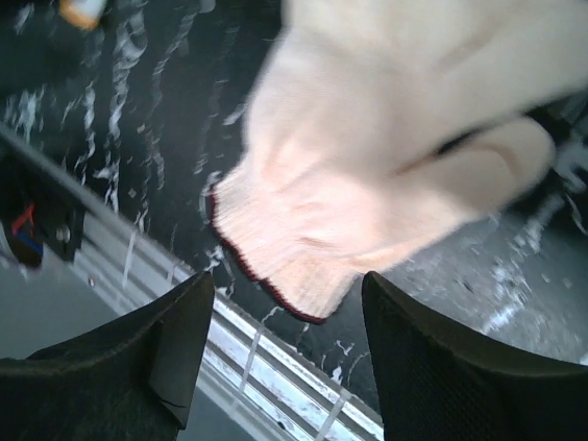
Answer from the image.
Query: So how far away from us is the point at column 455, row 438 in this picture in centimeters? Format: JSON
Result: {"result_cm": 6.4}
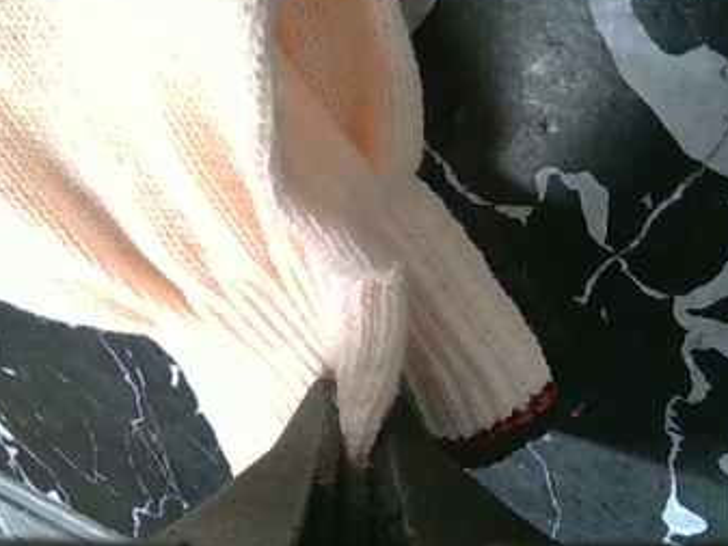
Query: So how far away from us is the point at column 515, row 46 in this picture in centimeters? Format: JSON
Result: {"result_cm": 10.6}
